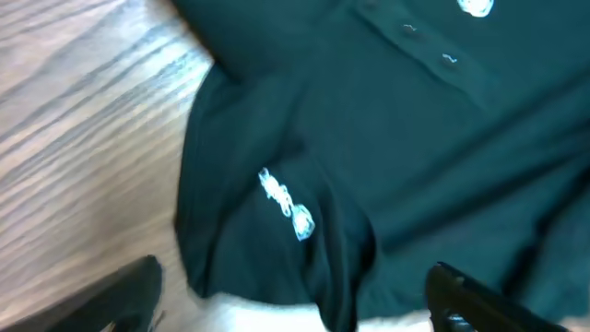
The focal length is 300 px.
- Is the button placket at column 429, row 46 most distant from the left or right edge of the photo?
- left
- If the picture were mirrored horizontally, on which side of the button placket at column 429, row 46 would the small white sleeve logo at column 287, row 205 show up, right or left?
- right
